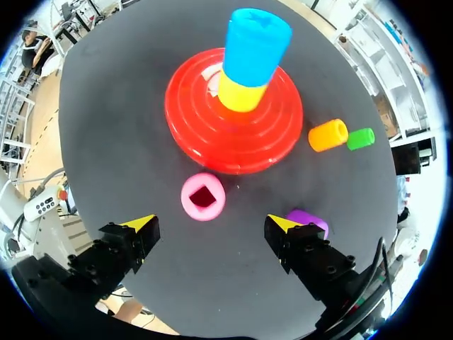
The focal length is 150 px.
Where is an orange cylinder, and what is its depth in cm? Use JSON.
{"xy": [329, 134], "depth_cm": 13.5}
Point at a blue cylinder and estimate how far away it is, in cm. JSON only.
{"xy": [255, 57], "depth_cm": 7.3}
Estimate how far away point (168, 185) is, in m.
0.164
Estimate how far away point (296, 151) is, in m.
0.171
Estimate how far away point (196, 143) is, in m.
0.146
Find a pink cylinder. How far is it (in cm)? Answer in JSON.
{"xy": [203, 191], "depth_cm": 11.5}
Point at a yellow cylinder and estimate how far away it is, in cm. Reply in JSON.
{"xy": [239, 98], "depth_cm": 12.6}
